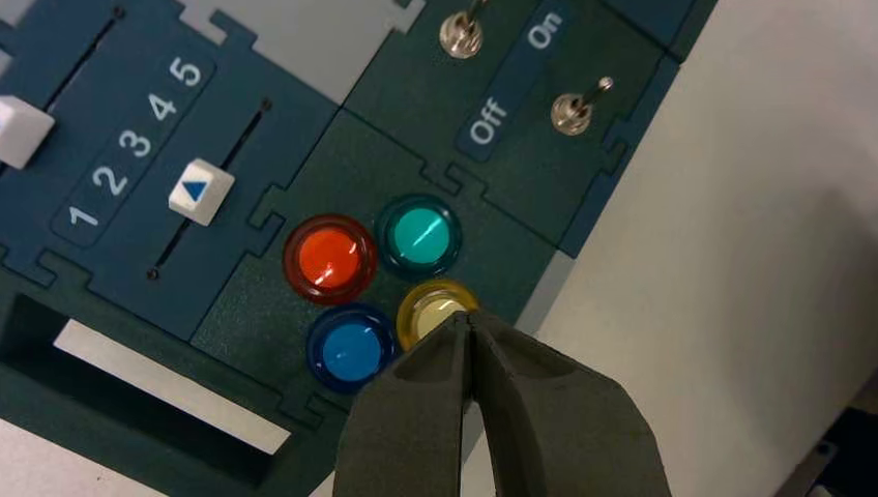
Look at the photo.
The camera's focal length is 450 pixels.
Query: Could you tell me the width of the green button at x=421, y=237? Report lengths in centimeters. Digits only.
Result: 2.0
Query: The red-orange button at x=330, y=263 — how wide is it in reality? Report lengths in centimeters. Digits only.
Result: 3.2
